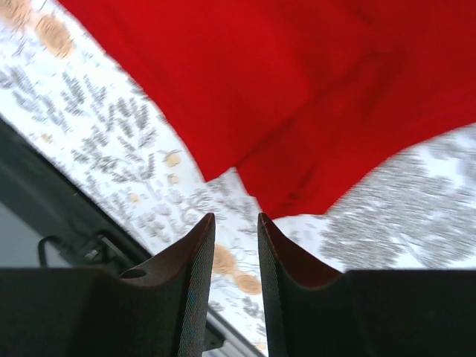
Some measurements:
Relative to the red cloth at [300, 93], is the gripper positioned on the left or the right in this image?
left
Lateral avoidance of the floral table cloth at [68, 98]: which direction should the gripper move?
right
